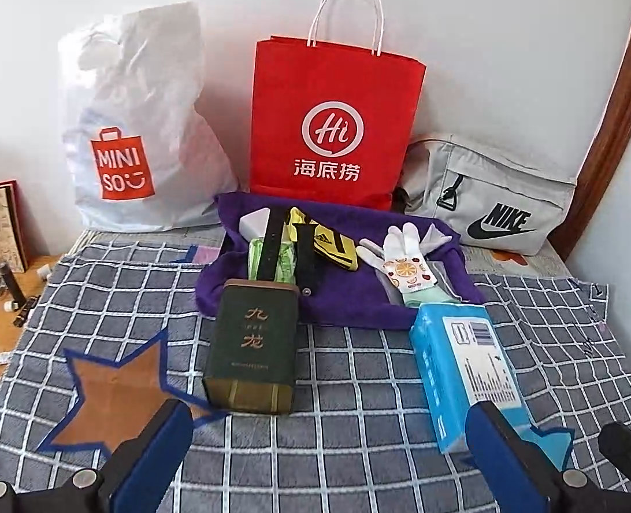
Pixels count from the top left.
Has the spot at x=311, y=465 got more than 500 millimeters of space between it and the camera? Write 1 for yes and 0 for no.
0
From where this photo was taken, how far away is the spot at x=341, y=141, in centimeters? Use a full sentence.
The spot at x=341, y=141 appears at a camera distance of 48.9 centimeters.
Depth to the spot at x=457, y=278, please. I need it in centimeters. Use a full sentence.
The spot at x=457, y=278 has a depth from the camera of 47.2 centimeters.
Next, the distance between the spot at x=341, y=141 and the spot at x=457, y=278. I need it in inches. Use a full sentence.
The vector from the spot at x=341, y=141 to the spot at x=457, y=278 has a length of 10.0 inches.
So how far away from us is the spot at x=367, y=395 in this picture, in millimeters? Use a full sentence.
Seen from the camera, the spot at x=367, y=395 lies at a depth of 339 millimeters.
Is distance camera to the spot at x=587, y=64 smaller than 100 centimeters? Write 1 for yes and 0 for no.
1
